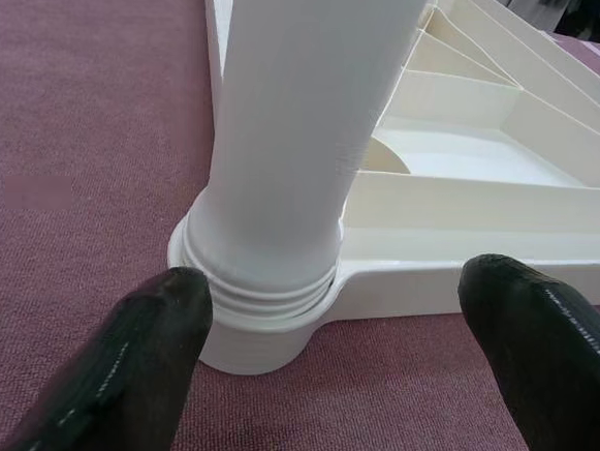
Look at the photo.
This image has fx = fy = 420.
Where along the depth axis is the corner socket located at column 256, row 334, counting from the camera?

Approx. 126 mm.

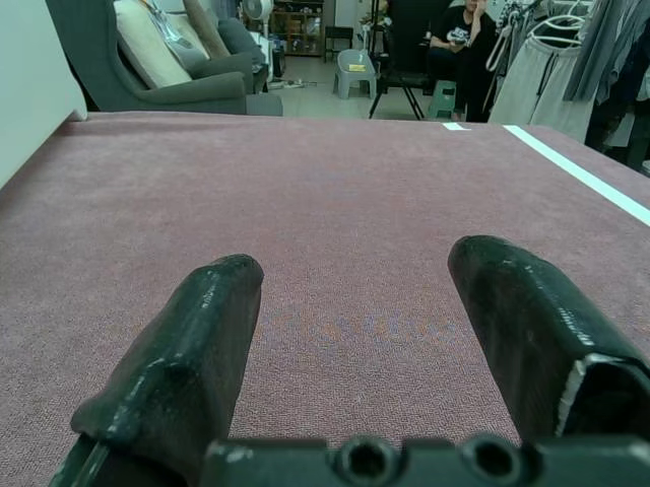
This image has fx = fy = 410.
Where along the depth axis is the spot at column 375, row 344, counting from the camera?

Approx. 223 mm.

